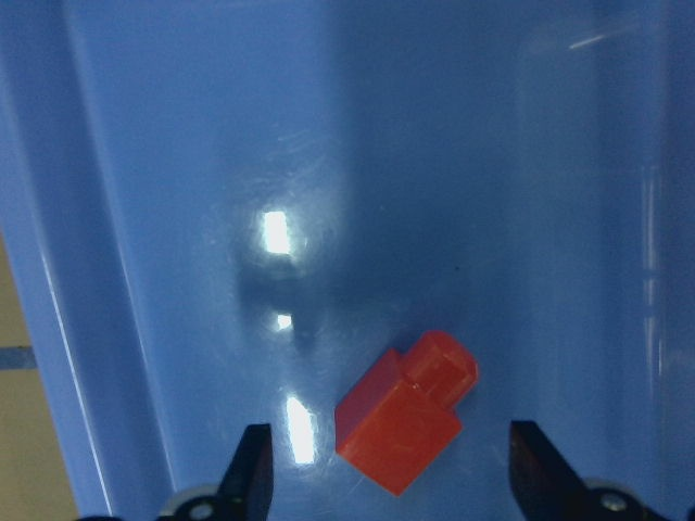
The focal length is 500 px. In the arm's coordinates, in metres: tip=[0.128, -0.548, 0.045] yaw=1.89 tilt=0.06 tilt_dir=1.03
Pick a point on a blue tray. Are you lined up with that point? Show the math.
Blue tray: at (163, 217)
Spot straight below the gripper: (382, 409)
Offset right in the image: about -0.082 m
Offset up in the image: about 0.070 m
Image right, in the arm's axes = (cos(yaw), sin(yaw)) = (cos(1.89), sin(1.89)) = (-0.314, 0.949)
Image up, in the arm's axes = (-sin(yaw), cos(yaw)) = (-0.949, -0.314)
Move = offset right * image right + offset up * image up = -0.082 * (-0.314, 0.949) + 0.070 * (-0.949, -0.314) = (-0.041, -0.100) m
New position = tip + move = (0.128, -0.548) + (-0.041, -0.100) = (0.087, -0.648) m
Distance to move = sqrt((-0.041)^2 + (-0.100)^2) = 0.108 m
Lined up (within 0.02 m)? 0.108 >= 0.02, so no
